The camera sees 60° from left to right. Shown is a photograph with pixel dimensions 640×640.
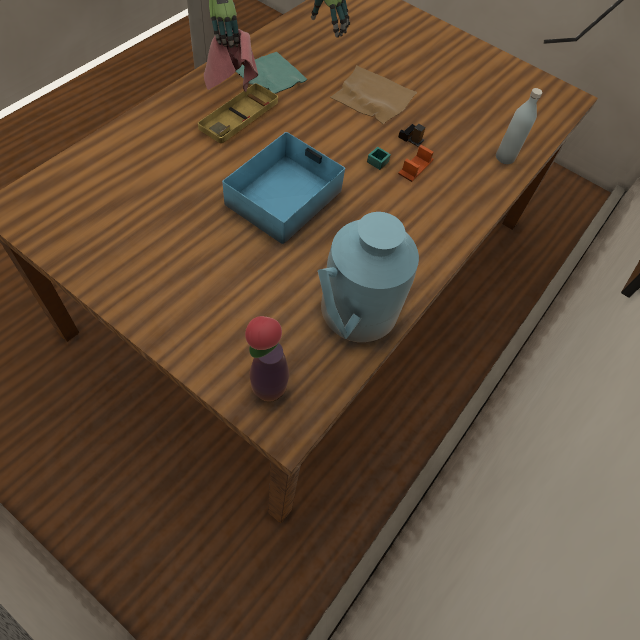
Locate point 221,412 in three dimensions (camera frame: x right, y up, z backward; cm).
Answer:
(-24.4, -22.9, -137.8)

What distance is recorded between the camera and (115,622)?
170.5 cm

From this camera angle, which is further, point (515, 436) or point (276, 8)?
point (276, 8)

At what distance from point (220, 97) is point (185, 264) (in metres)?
0.743

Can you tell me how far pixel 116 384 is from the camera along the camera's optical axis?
2.175 meters

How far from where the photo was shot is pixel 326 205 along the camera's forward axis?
1.764 meters

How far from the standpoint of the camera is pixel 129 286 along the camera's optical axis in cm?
154.3

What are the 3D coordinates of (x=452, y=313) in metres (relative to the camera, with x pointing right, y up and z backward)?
(0.592, 0.029, -2.490)

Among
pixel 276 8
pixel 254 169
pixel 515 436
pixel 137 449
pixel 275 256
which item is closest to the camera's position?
pixel 515 436

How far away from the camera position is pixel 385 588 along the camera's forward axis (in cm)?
132.3

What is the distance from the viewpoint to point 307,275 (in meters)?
1.617

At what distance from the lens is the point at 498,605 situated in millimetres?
495

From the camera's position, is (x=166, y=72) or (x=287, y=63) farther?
(x=166, y=72)

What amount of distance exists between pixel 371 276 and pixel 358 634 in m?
0.796

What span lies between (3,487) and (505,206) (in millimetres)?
1966

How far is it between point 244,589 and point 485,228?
1.417 meters

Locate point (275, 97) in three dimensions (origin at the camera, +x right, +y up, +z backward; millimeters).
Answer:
(-159, 793, -1986)

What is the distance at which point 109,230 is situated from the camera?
163.7 centimetres

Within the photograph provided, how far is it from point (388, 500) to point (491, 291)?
3.606ft

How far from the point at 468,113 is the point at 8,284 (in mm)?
1993

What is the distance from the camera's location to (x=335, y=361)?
1.480 metres

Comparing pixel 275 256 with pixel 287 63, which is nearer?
pixel 275 256

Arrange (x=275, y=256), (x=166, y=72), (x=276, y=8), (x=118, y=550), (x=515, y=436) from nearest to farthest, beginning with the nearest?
(x=515, y=436) < (x=275, y=256) < (x=118, y=550) < (x=166, y=72) < (x=276, y=8)
